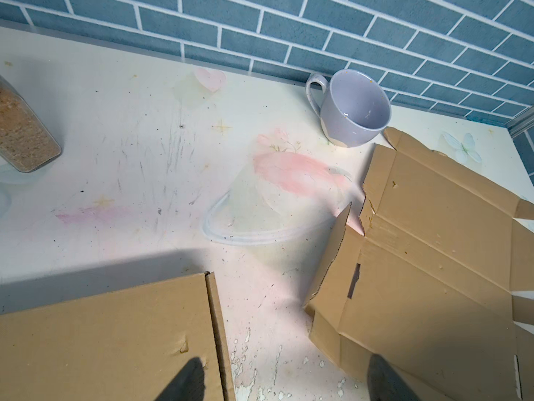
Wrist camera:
**Question:** how wide the lavender speckled ceramic mug is?
**Answer:** 12.6 cm, roughly.

**Question:** Which is nearer to us in this shot, the spice bottle or the lavender speckled ceramic mug?
**Answer:** The spice bottle sits closer.

**Question:** What depth does the camera see the box at column 412, row 298 at?
**Answer:** About 40.0 cm.

